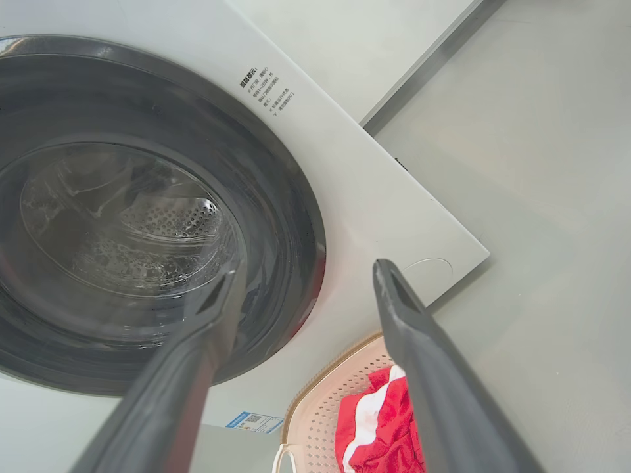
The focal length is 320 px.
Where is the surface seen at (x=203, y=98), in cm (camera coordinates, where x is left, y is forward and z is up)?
(10.2, 30.6, 12.5)

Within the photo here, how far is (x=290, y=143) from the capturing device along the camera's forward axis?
0.36 meters

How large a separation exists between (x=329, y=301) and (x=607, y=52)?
659mm

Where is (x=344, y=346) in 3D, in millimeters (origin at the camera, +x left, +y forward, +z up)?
(-50, 555, -193)

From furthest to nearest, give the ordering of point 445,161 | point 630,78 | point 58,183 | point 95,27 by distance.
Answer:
point 445,161, point 630,78, point 58,183, point 95,27

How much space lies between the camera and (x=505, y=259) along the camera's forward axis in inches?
20.71

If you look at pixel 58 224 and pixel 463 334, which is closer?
pixel 58 224

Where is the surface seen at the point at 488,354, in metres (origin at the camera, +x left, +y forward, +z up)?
(-0.260, 0.471, -0.178)

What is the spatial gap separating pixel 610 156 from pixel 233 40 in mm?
548

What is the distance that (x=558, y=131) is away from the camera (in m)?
0.57

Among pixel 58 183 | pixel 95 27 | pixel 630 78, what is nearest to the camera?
pixel 95 27

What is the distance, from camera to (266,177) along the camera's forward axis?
1.180 feet

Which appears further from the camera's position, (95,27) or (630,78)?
(630,78)

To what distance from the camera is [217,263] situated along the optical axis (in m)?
0.46

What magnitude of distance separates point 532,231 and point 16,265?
727mm

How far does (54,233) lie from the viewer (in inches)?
15.82

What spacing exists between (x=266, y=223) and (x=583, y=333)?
0.42 m

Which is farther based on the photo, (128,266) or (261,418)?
(261,418)

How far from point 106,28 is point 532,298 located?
0.59m

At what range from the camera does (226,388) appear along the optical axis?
0.55 m

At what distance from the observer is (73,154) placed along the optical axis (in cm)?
34.4

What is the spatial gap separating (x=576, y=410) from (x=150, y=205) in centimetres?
58.1

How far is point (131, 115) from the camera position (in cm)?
31.2
